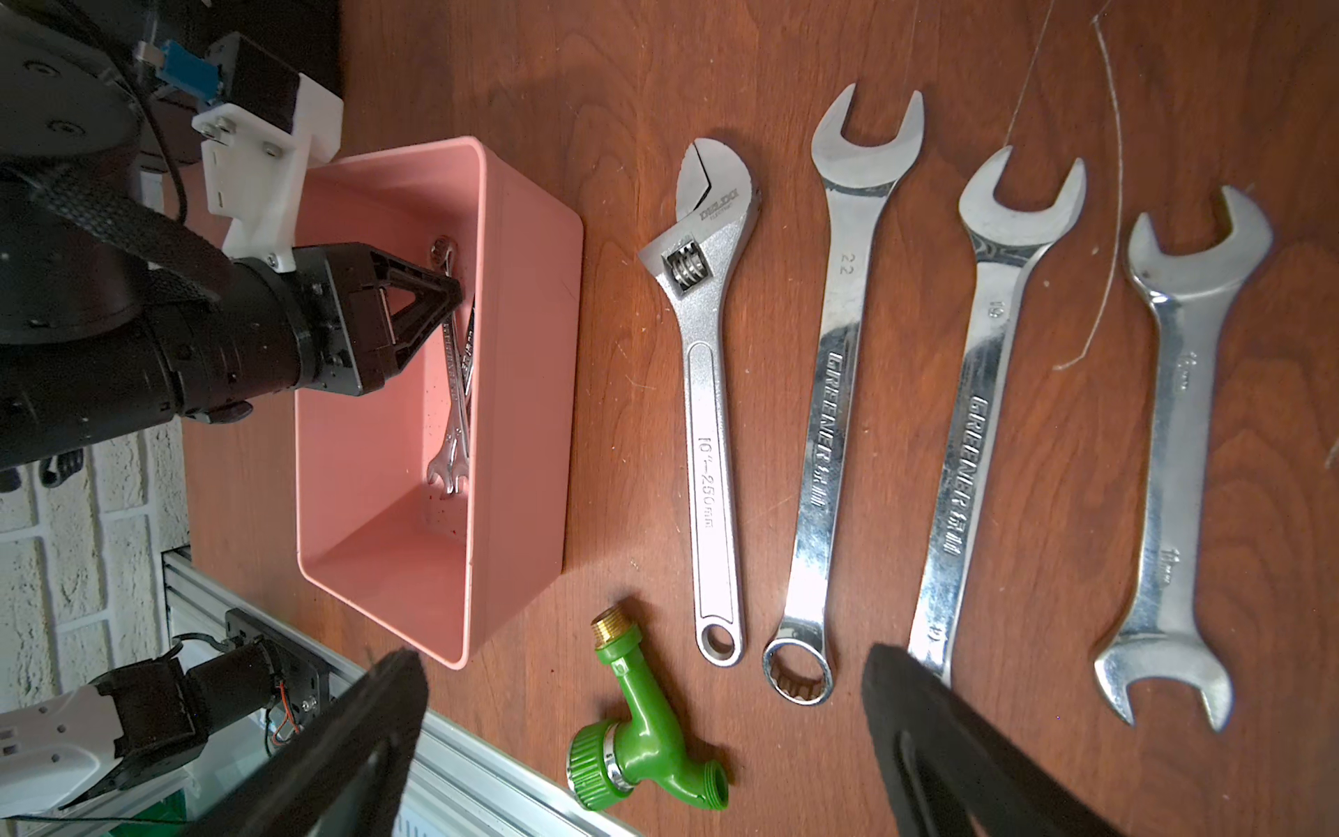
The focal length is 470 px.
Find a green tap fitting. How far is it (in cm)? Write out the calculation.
Pixel: (621, 754)
Edges: (567, 769), (670, 707)
Size in the image = √((670 − 567)² + (769 − 707)²) = 120 px
Actual size ≈ 6.8 cm
Distance = focal length × actual size / size in the image = 470 × 6.8 / 120 = 26.6 cm
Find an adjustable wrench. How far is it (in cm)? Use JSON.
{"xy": [690, 259], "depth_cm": 22.8}
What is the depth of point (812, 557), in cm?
21.4
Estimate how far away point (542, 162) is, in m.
0.280
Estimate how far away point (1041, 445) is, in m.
0.177
